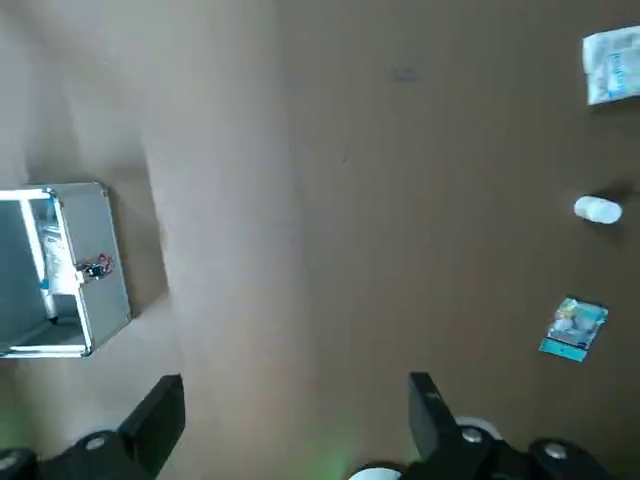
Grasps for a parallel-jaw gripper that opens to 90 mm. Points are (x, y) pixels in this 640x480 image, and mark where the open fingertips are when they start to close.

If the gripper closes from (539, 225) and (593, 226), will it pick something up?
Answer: No

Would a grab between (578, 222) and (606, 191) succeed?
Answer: Yes

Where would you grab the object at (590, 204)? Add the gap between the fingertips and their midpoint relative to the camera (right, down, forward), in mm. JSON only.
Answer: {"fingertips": [[588, 226], [604, 191]], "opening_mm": 52, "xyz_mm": [393, -46, 549]}

